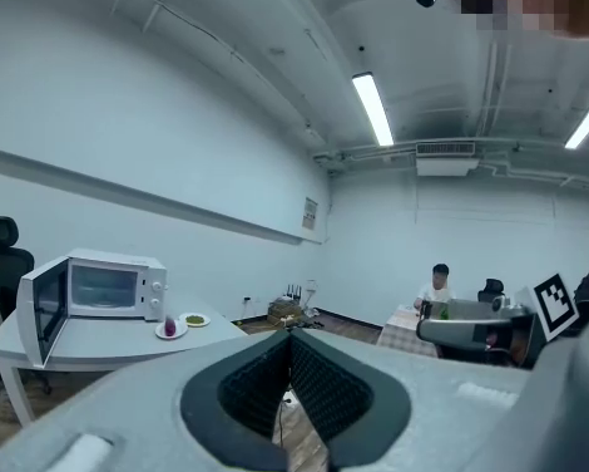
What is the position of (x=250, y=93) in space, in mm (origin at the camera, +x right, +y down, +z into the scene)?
(-571, -1851, 2086)

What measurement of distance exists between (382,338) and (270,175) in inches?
91.70

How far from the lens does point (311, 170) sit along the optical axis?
11.126ft

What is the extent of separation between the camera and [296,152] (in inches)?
117.88

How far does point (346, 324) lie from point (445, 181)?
3.12m

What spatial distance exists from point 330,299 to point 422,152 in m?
3.06

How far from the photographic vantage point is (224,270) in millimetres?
2261

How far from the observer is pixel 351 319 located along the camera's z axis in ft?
11.10

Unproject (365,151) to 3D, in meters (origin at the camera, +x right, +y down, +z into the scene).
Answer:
(1.199, -1.433, 2.947)

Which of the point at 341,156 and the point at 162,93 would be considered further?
the point at 341,156

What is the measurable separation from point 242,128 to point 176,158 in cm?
95.2

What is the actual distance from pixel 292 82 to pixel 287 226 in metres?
2.05

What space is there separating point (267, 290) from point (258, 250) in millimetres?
691

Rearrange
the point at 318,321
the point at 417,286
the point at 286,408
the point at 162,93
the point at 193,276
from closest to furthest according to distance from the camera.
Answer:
the point at 286,408 < the point at 162,93 < the point at 193,276 < the point at 417,286 < the point at 318,321

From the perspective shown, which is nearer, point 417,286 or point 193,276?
point 193,276

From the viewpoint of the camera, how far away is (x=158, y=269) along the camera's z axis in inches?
28.14

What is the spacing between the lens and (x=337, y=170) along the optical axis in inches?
148.43

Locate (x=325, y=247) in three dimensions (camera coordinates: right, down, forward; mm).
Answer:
(639, 248, 3908)

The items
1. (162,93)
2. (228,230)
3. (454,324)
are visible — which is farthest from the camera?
(228,230)

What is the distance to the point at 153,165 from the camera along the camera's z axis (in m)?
1.41

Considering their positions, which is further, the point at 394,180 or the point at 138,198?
the point at 394,180

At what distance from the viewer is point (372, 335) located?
2.85 meters

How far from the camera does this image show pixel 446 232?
2668mm
